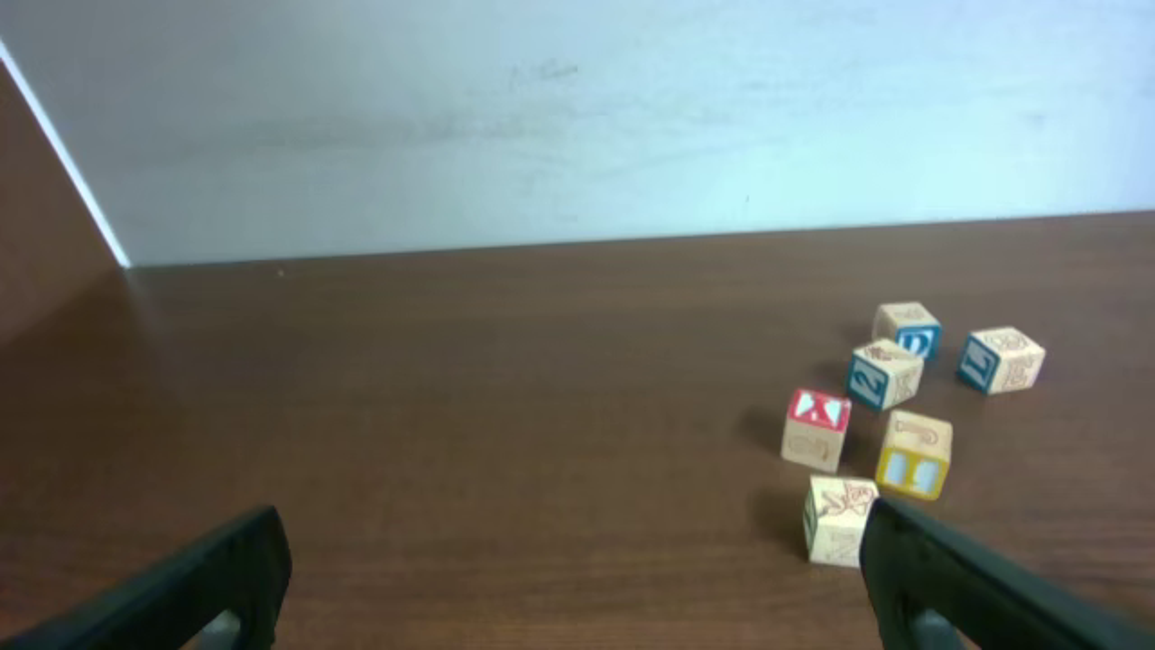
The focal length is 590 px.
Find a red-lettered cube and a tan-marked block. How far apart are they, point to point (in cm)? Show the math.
Red-lettered cube: pixel (816, 430), depth ≈ 32.4 cm
Tan-marked block: pixel (915, 454), depth ≈ 30.2 cm
Gap in the image plane ≈ 4.4 cm
Depth gap = 32.4 - 30.2 = 2.2 cm
Straight-line distance = √(gap in the image plane² + depth gap²) = √(4.4² + 2.2²) = 4.9 cm
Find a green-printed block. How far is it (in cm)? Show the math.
Location: (885, 376)
Edge pixels: (851, 365), (918, 384)
Span in the image = √((918 - 851)² + (384 - 365)²) = 70 px
True span ≈ 4.3 cm
Distance from the camera = focal length × true span / span in the image = 590 × 4.3 / 70 = 36.2 cm
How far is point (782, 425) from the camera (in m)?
0.370
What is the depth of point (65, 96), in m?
0.591
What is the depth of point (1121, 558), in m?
0.275
